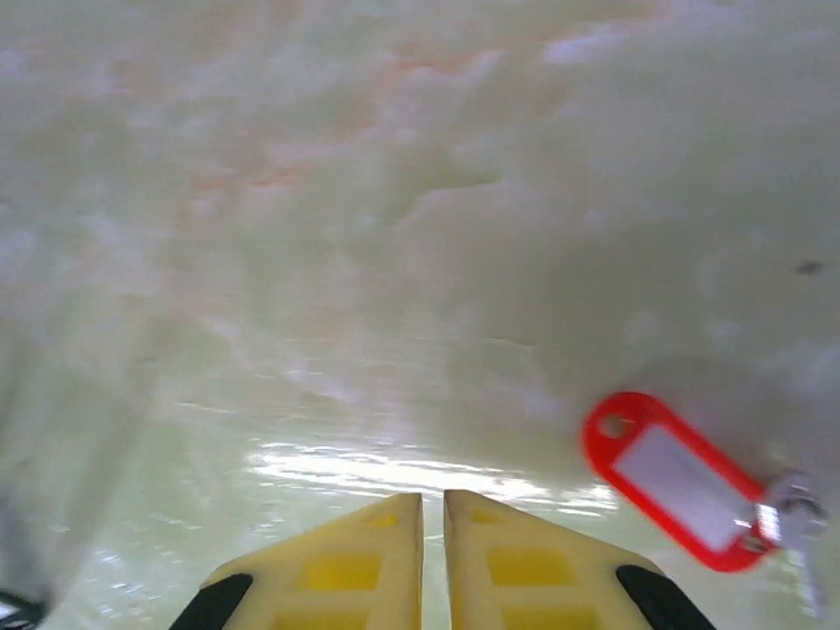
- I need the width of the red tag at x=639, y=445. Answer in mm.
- Around 22mm across.
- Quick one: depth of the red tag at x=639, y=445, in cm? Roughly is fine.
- I'd say 12cm.
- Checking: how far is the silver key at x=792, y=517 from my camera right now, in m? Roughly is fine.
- Somewhere near 0.11m.
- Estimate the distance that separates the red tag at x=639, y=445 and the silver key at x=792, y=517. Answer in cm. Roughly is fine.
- I'd say 4cm.
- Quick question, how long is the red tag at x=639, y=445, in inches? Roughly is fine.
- I make the red tag at x=639, y=445 about 2in.
